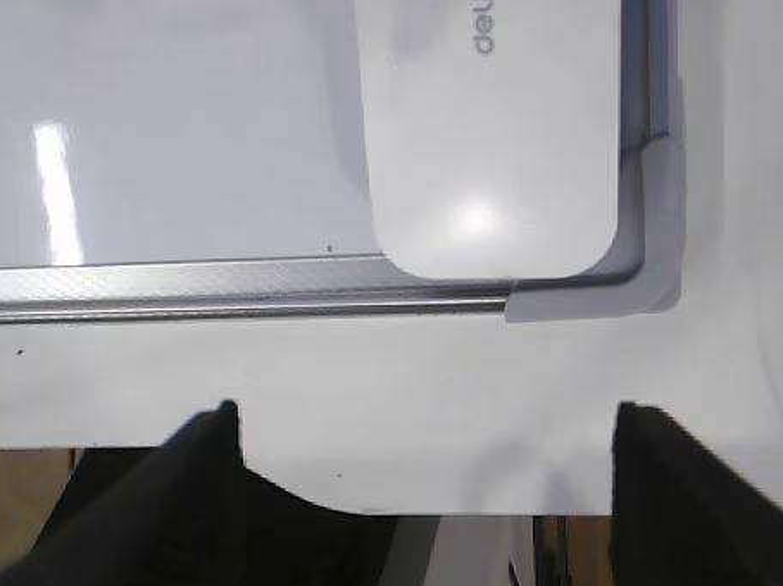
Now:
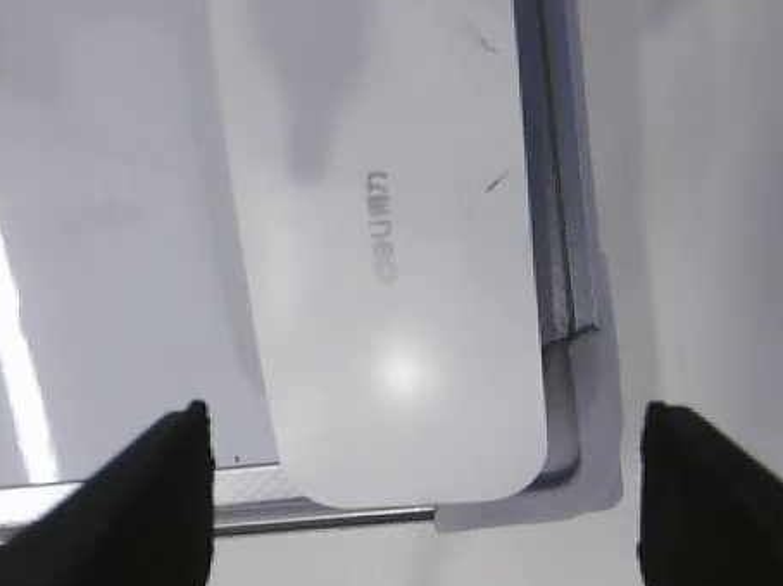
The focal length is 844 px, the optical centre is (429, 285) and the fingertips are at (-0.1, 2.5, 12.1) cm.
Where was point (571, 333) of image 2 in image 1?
[645, 140]
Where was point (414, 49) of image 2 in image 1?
out of view
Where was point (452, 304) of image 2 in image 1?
[542, 79]
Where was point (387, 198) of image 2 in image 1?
out of view
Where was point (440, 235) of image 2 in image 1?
[537, 11]
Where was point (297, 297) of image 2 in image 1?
[403, 66]
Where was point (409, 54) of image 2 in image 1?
out of view
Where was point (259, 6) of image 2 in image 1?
out of view
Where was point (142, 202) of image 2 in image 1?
[263, 1]
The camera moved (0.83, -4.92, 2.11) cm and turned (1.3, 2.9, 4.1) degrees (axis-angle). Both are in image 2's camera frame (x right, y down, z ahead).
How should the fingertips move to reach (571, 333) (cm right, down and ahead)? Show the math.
Match in image 1: (645, 140)
Lens distortion: small
Corrected for the turn = (645, 140) rotated by (-1.3, -2.9, -4.1) degrees = (589, 148)
Parallax in y = 148 - 333 = -185 px
Pixels from centre = 148 - 285 = -137 px
Depth = (focal length * move down - pixels from centre * move ahead) / parallax = (844 * (-4.92) - (-137) * 2.11) / (-185) = (-4152.48 - (-289.07)) / (-185) = -3863.41 / (-185) = 20.9 cm
Right of the camera = (x - centre x) * depth / focal length = (571 - 429) * 20.9 / 844 = 3.5 cm
Down from the camera = (y - centre y) * depth / focal length = (333 - 285) * 20.9 / 844 = 1.2 cm
Offset = (right, down, depth) - fingertips = (3.5, 1.2, 20.9) - (-0.1, 2.5, 12.1) = (3.6, -1.3, 8.8) cm
If I closed now, would that point be between the fingertips? no
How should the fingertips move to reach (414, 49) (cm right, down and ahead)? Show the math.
Match in image 1: out of view, so can't triangulate
Depth: about 17.0 cm
Right of the camera = (x - centre x) * depth / focal length = (414 - 429) * 17.0 / 844 = -0.3 cm
Down from the camera = (y - centre y) * depth / focal length = (49 - 285) * 17.0 / 844 = -4.8 cm
Offset = (right, down, depth) - fingertips = (-0.3, -4.8, 17.0) - (-0.1, 2.5, 12.1) = (-0.2, -7.3, 4.9) cm
If I closed now, would that point be between the fingertips? no
